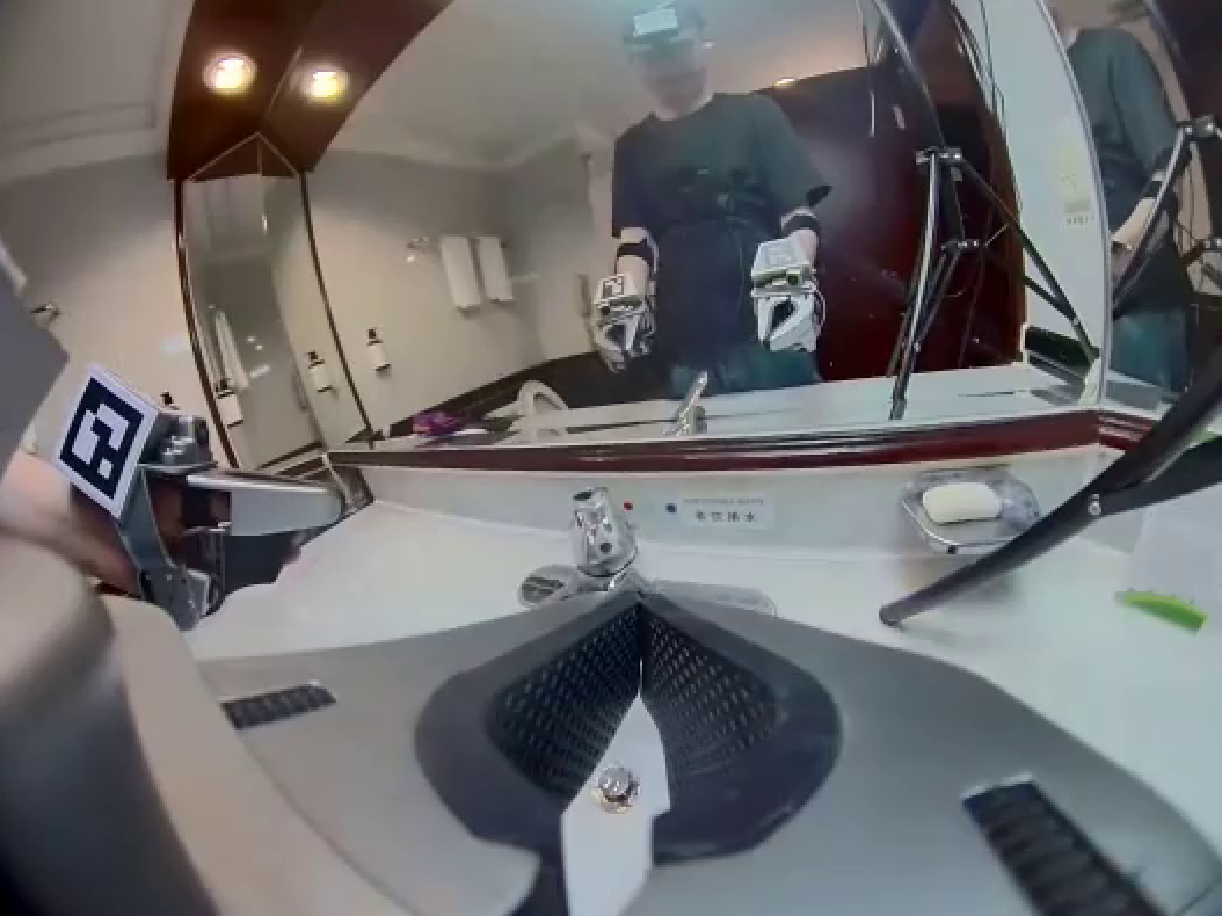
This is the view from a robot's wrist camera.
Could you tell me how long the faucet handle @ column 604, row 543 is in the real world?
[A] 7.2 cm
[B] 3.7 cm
[A] 7.2 cm
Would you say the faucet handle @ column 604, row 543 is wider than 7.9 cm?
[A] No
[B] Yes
[A] No
